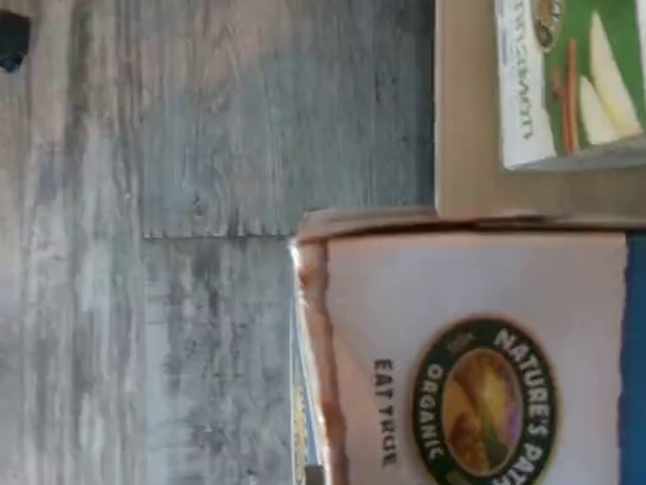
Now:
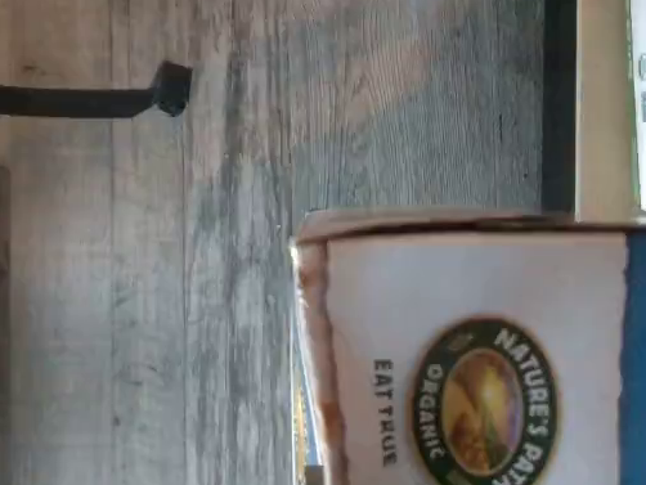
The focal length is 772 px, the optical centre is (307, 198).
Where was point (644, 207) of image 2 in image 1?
[507, 165]
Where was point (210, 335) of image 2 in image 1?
[50, 319]
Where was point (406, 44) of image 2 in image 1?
out of view
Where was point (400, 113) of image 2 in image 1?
[265, 69]
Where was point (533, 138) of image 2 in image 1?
[413, 96]
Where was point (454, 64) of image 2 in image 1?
[326, 14]
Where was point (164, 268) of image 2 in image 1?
out of view
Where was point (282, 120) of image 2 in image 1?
[133, 77]
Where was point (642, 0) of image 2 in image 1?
out of view
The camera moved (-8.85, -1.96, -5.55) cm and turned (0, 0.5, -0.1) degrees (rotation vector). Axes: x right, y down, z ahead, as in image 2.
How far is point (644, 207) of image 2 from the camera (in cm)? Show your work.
In image 1: (507, 165)
Lens distortion: small
Without the rotation = (507, 165) rotated by (0, -0.5, 0.1) degrees = (500, 165)
Parallax in x = 500 − 644 = -144 px
Pixels from centre = 500 − 307 = 193 px
Depth = (focal length × move right − pixels from centre × move ahead) ÷ parallax = (772 × (-8.85) − 193 × (-5.55)) ÷ (-144) = (-6832.2 − (-1071.15)) ÷ (-144) = -5761.05 ÷ (-144) = 40.0 cm
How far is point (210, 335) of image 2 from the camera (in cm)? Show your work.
In image 1: (50, 319)
Lens distortion: small
Without the rotation = (50, 319) rotated by (0, -0.5, 0.1) degrees = (42, 319)
Parallax in x = 42 − 210 = -168 px
Pixels from centre = 42 − 307 = -265 px
Depth = (focal length × move right − pixels from centre × move ahead) ÷ parallax = (772 × (-8.85) − (-265) × (-5.55)) ÷ (-168) = (-6832.2 − 1470.75) ÷ (-168) = -8302.95 ÷ (-168) = 49.4 cm
